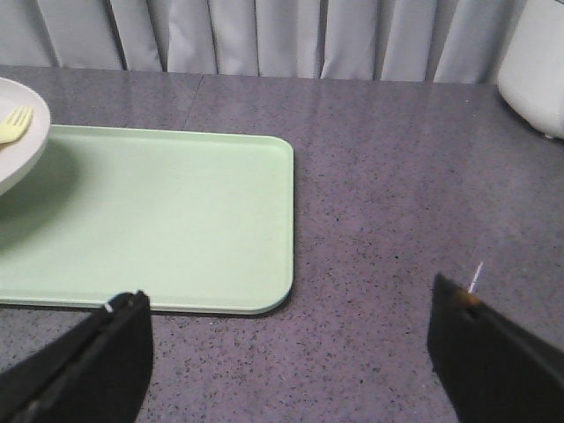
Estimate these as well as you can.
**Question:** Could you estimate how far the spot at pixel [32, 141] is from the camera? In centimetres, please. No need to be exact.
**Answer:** The distance from the camera to the spot at pixel [32, 141] is 41 cm.

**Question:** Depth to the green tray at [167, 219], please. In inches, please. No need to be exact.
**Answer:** The green tray at [167, 219] sits 16 in from the camera.

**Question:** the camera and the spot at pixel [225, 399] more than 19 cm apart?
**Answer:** Yes

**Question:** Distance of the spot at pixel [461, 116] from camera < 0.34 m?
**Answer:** No

